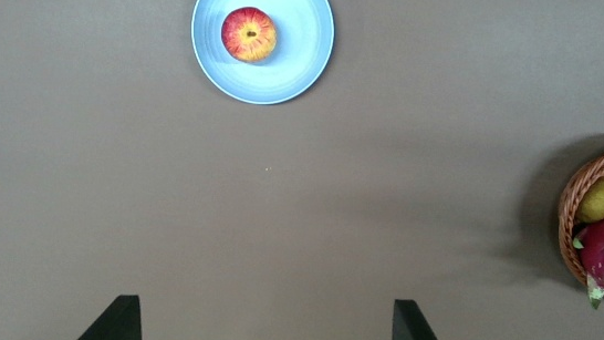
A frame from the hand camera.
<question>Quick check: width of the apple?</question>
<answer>From the image, the width of the apple is estimated at 71 millimetres.</answer>
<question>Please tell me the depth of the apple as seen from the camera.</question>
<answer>In this image, the depth of the apple is roughly 559 millimetres.</answer>
